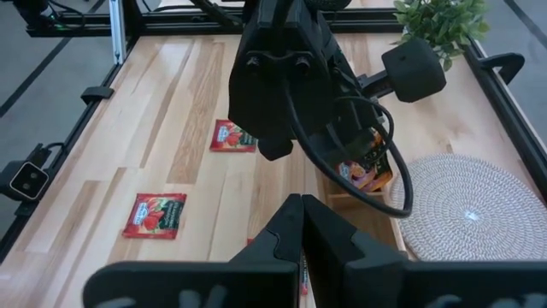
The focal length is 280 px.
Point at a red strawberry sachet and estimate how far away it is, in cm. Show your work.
Location: (152, 222)
Edges: (153, 238), (155, 194)
Apparent size = sqrt((155 - 153)^2 + (238 - 194)^2) = 44 px
True size ≈ 6.4 cm
Distance = focal length * true size / apparent size = 280 * 6.4 / 44 = 40.7 cm
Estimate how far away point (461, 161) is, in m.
0.41
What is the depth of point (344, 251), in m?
0.06
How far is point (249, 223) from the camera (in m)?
0.37
